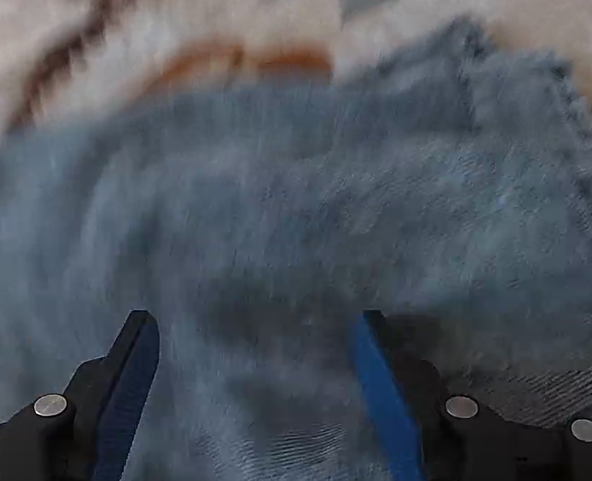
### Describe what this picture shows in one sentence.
A gripper with two dark, blue-padded fingers is held over a blue denim garment with frayed edges, which lies on a blurry cream surface with brown markings.

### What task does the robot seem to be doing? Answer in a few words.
Handling a piece of clothing

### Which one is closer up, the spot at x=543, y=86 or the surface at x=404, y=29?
spot at x=543, y=86

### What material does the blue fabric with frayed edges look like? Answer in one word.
Denim

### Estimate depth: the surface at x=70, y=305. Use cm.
14.7

